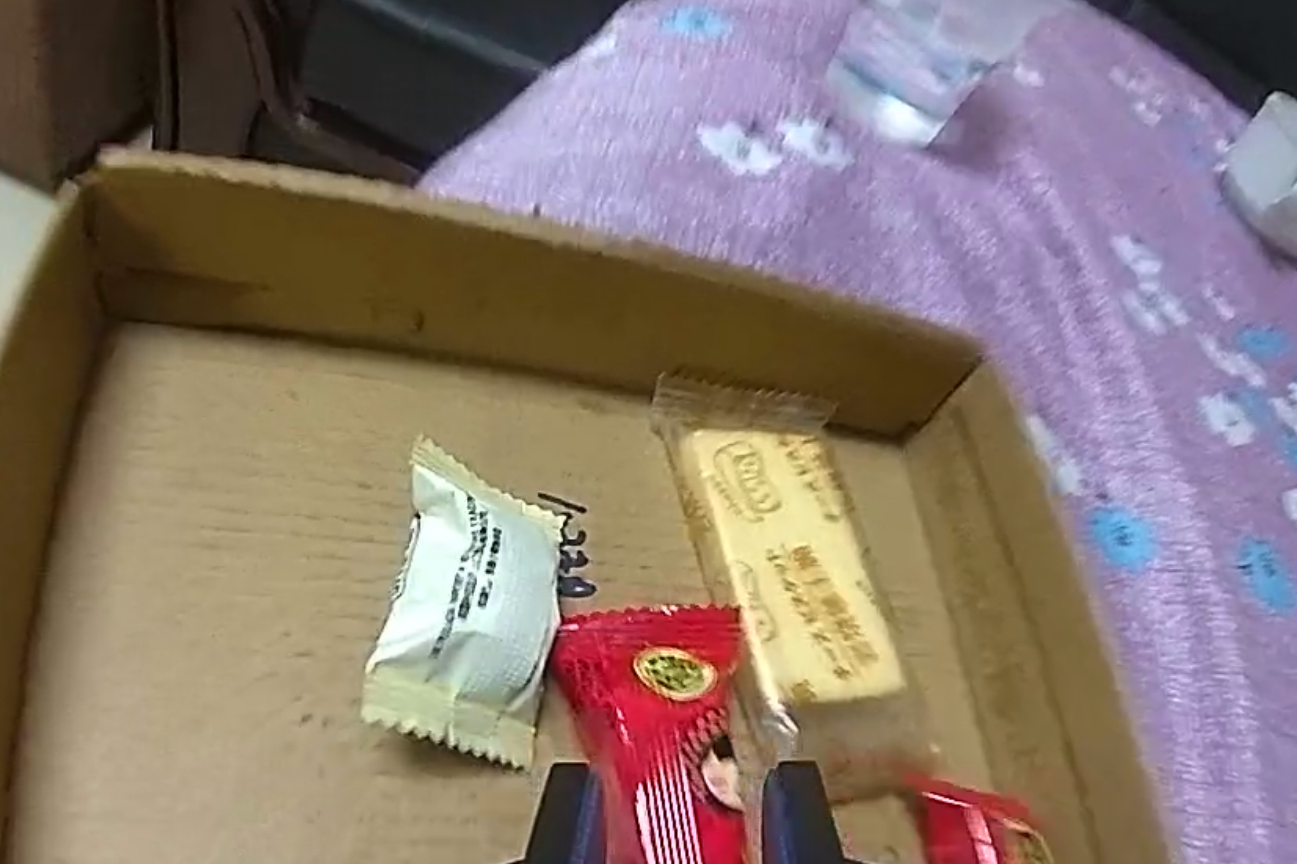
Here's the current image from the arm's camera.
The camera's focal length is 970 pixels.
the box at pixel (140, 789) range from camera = 12.0cm
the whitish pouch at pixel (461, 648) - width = 2.6cm
